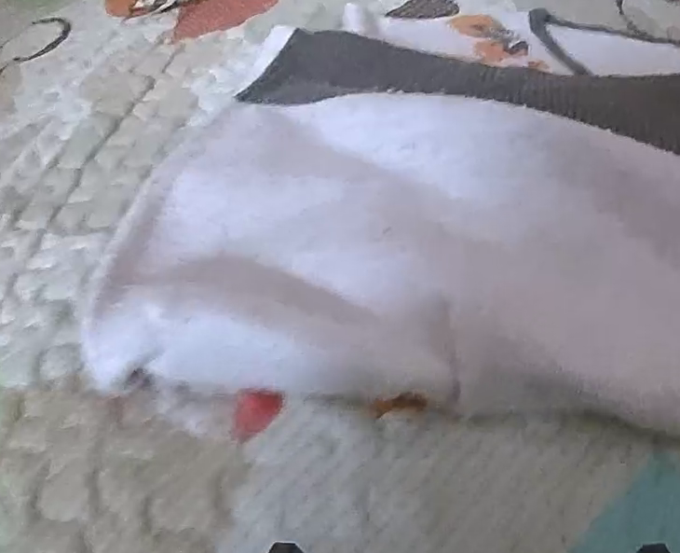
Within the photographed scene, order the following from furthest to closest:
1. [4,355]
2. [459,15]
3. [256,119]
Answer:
[459,15]
[256,119]
[4,355]

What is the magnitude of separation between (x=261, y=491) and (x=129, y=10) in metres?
0.45

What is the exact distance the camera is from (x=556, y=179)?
0.615 ft

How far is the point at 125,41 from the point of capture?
0.40m

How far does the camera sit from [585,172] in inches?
7.37

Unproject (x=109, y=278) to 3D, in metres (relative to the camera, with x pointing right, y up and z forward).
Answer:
(-0.081, 0.003, 0.190)

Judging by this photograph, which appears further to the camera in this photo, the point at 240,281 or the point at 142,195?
the point at 142,195

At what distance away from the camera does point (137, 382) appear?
191 mm

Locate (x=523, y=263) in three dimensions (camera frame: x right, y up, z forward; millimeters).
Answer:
(54, 5, 165)

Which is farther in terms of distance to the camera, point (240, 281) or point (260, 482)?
point (240, 281)

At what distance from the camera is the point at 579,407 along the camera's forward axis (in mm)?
150

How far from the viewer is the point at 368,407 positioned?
0.568 feet

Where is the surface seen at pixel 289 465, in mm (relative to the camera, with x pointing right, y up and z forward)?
(-16, -55, 163)

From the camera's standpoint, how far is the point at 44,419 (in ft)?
0.61

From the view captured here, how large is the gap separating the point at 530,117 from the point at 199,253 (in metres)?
0.13

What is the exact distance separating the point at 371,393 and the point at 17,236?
0.21 metres

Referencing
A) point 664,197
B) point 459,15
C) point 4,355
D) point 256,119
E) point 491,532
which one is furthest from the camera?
point 459,15

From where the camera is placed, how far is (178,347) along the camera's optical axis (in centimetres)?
17.2

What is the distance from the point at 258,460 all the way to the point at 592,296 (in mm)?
110

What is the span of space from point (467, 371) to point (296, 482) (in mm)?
59

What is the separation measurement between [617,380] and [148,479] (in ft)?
0.47

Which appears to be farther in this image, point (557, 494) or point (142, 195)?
point (142, 195)

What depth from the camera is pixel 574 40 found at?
33.2 centimetres
